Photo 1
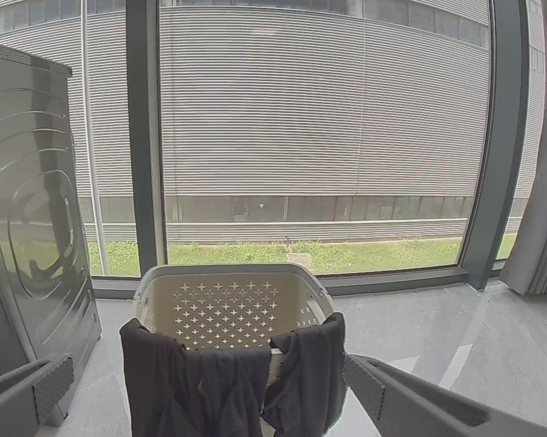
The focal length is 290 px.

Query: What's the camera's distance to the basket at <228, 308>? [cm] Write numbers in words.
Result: seventy-two centimetres
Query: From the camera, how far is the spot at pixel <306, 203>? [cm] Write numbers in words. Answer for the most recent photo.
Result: one hundred fourteen centimetres
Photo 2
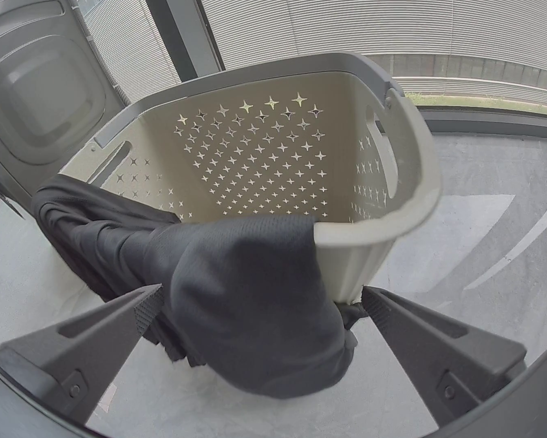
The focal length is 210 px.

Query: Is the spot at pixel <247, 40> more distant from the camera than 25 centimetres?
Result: yes
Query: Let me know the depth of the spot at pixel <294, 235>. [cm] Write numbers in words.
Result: eight centimetres
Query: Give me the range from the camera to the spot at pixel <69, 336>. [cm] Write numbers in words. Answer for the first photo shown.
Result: fifty-nine centimetres
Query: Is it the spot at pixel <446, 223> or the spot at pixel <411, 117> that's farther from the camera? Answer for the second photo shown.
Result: the spot at pixel <446, 223>
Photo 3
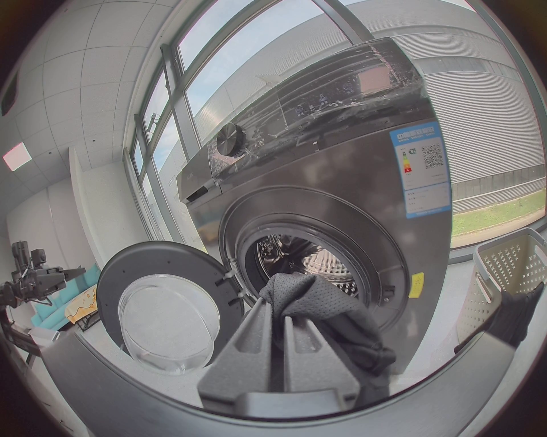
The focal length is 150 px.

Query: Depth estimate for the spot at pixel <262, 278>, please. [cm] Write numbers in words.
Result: forty-five centimetres
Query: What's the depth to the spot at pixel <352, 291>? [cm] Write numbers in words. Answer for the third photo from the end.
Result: one hundred twenty-four centimetres
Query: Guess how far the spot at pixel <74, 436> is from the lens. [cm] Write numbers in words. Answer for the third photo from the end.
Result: forty-nine centimetres
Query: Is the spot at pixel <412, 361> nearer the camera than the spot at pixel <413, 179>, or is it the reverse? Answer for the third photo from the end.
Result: the spot at pixel <412, 361>
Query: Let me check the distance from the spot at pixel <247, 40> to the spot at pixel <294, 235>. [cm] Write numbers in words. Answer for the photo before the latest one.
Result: seventy-one centimetres
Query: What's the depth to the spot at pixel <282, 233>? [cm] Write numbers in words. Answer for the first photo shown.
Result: one hundred sixteen centimetres
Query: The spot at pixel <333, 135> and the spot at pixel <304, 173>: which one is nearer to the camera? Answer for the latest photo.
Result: the spot at pixel <333, 135>
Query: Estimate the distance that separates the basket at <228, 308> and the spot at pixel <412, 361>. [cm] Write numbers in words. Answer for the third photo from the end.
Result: sixty-four centimetres
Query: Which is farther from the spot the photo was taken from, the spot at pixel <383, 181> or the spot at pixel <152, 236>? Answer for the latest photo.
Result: the spot at pixel <152, 236>
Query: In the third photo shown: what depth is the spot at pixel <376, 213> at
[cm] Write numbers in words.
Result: eighteen centimetres
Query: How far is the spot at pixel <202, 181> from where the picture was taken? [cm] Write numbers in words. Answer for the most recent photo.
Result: thirty-two centimetres
